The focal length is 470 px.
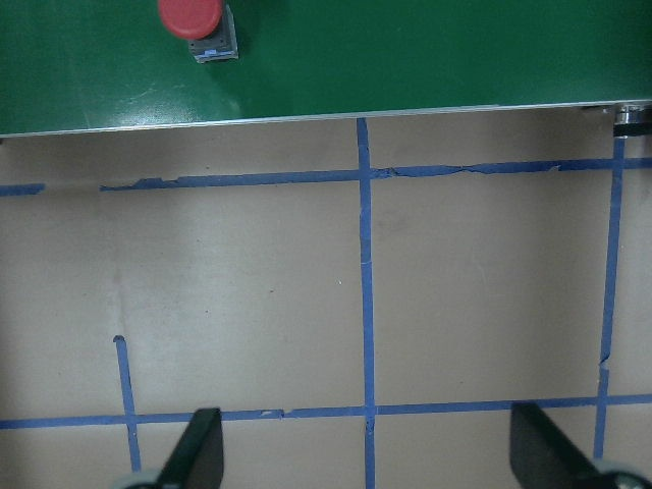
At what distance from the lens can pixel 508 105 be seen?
0.358 metres

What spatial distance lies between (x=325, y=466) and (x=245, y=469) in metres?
0.084

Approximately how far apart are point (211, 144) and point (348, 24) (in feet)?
0.544

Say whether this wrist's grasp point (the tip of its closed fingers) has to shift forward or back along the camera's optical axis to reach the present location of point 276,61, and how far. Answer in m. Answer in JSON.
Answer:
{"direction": "forward", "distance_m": 0.196}

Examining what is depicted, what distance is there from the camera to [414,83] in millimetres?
356

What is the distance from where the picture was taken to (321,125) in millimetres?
432

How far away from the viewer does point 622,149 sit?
43.6 cm

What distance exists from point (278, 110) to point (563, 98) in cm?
21.7

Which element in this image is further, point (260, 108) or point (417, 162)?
point (417, 162)

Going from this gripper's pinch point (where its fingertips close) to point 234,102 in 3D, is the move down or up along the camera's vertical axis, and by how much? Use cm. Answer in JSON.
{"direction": "up", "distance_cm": 16.6}

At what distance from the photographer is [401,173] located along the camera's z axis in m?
0.440

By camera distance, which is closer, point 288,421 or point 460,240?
point 460,240

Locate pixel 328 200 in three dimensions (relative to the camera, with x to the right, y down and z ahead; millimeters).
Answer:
(-3, -39, 444)

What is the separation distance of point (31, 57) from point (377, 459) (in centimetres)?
48.0

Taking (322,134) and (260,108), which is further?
(322,134)

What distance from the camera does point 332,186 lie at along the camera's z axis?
1.451 ft

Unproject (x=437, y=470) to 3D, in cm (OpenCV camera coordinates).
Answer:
(11.0, 23.9, 49.1)

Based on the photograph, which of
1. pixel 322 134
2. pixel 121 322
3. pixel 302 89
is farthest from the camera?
pixel 121 322

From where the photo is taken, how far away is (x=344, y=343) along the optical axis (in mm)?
468

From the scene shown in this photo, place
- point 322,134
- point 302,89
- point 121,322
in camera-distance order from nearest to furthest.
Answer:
point 302,89
point 322,134
point 121,322

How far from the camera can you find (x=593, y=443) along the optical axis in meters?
0.486

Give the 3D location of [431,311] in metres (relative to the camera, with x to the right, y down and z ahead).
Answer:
(0.098, 0.069, 0.463)

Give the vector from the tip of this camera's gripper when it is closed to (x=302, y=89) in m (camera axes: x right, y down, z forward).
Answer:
(-0.034, -0.176, 0.199)

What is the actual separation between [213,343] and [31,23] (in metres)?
0.311

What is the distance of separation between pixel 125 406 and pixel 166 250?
0.559 ft

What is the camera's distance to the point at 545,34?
351 mm

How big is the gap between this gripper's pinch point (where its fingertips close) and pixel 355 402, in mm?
336
